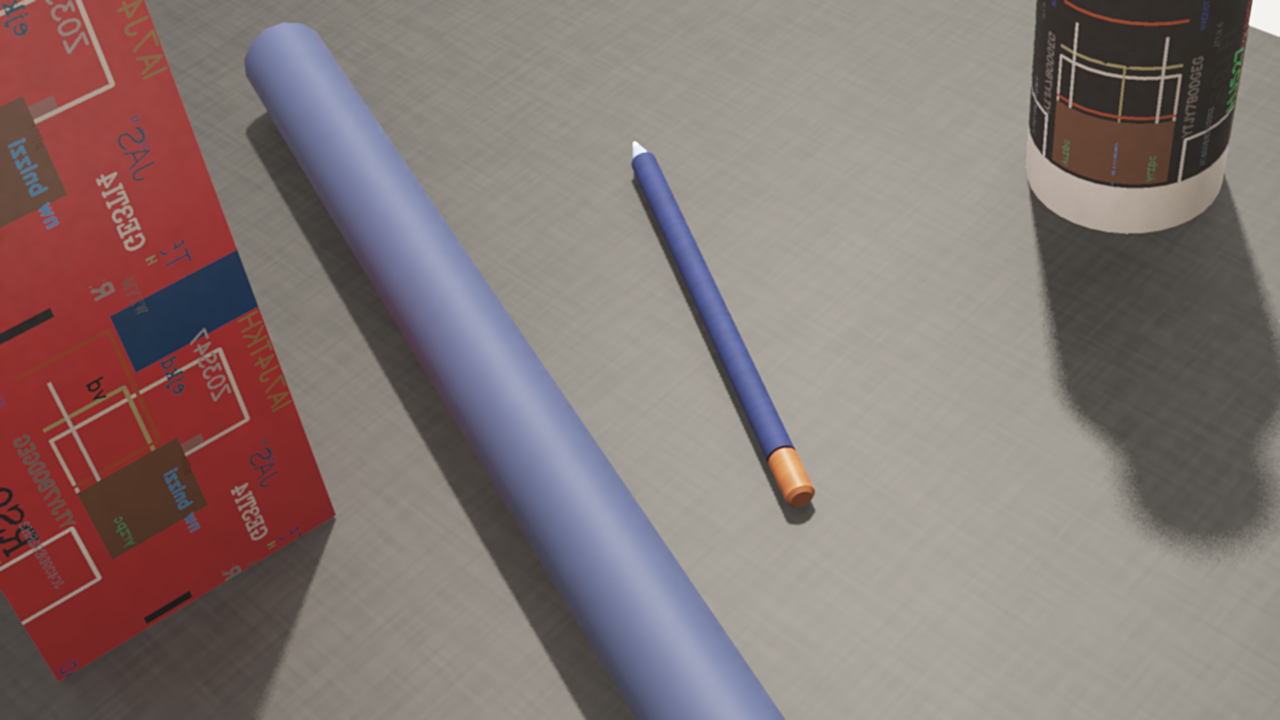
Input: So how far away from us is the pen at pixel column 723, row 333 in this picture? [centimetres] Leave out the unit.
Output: 42.4
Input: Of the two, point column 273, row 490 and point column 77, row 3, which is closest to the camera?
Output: point column 77, row 3
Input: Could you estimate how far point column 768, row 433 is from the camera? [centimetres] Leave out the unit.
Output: 40.0
